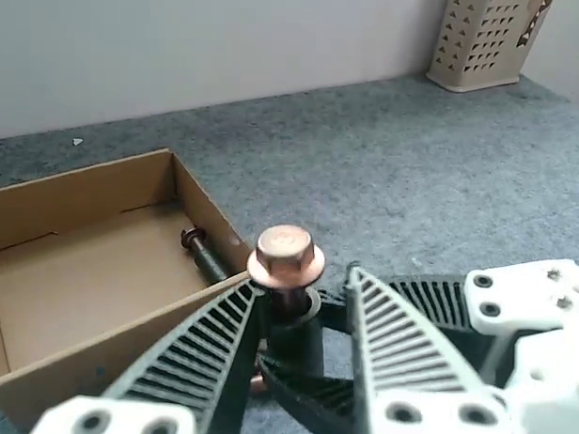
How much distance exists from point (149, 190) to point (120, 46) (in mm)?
171

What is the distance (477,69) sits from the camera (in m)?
0.590

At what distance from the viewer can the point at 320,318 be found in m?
0.136

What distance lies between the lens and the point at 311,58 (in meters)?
0.542

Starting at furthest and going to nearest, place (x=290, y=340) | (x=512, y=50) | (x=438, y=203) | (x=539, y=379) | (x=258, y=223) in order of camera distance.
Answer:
(x=512, y=50), (x=438, y=203), (x=258, y=223), (x=290, y=340), (x=539, y=379)

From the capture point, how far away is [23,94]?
409 mm

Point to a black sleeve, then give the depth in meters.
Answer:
(295,343), 0.129 meters

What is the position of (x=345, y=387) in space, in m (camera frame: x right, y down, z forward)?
(0.016, 0.049, 0.122)

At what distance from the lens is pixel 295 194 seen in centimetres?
40.2

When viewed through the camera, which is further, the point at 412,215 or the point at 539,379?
the point at 412,215

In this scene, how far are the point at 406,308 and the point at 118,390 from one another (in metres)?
0.074

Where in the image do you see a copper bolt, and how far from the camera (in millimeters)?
(286, 253), 110 millimeters

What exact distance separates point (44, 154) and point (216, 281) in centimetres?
24.1

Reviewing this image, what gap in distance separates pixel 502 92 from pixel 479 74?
0.058 meters

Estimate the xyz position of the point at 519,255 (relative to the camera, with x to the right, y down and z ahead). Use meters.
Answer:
(0.197, 0.034, 0.368)

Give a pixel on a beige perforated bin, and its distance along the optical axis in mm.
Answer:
[483,41], 556 mm

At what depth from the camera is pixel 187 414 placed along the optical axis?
7.1cm

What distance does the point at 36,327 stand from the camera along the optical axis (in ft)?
0.888

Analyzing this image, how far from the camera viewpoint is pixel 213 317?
0.107 m

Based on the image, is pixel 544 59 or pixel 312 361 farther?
pixel 544 59
